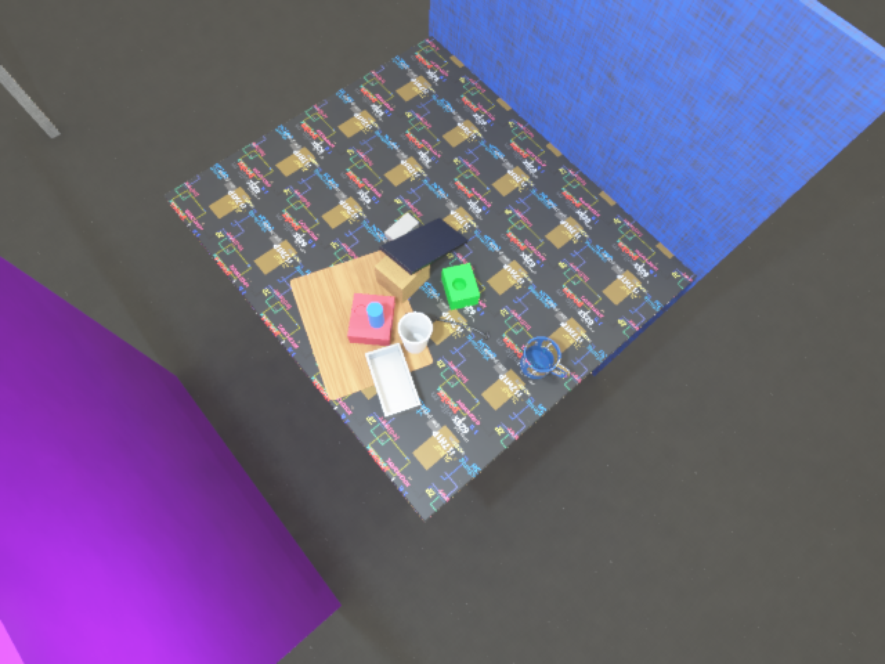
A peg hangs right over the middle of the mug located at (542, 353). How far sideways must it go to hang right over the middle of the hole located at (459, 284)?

23.3 centimeters

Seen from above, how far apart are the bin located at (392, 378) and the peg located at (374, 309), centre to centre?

12.8 centimeters

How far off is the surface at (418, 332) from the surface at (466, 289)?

13.9 centimeters

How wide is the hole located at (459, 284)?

3.1 centimeters

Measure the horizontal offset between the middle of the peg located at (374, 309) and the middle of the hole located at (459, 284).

19.5 centimeters

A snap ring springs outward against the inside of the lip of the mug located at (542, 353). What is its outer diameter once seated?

6.9 centimeters

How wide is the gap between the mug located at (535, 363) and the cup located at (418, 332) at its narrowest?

19.1 centimeters

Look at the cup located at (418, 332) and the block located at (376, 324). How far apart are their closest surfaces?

2.5 centimeters

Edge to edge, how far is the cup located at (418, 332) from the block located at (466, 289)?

8.1 centimeters

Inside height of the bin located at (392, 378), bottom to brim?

3.5 centimeters

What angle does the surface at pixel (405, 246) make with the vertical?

60°

